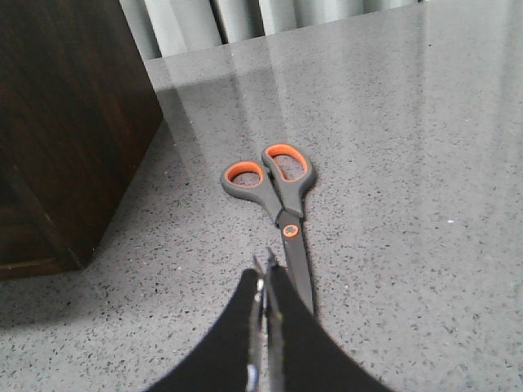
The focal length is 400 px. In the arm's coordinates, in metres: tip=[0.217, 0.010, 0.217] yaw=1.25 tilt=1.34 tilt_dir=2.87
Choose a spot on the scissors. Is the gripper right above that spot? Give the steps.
Scissors: at (280, 195)
Where the gripper would land: below the picture
Offset right in the picture ≈ -0.005 m
Offset up in the picture ≈ 0.177 m
Picture right, in the arm's axes = (cos(yaw), sin(yaw)) = (cos(1.25), sin(1.25)) = (0.315, 0.949)
Picture up, in the arm's axes = (-sin(yaw), cos(yaw)) = (-0.949, 0.315)
Move = offset right * picture right + offset up * picture up = -0.005 * (0.315, 0.949) + 0.177 * (-0.949, 0.315) = (-0.170, 0.051) m
New position = tip + move = (0.217, 0.010) + (-0.170, 0.051) = (0.047, 0.061) m
Distance to move = sqrt((-0.170)^2 + 0.051^2) = 0.177 m
Lined up (within 0.02 m)? 0.177 >= 0.02, so no
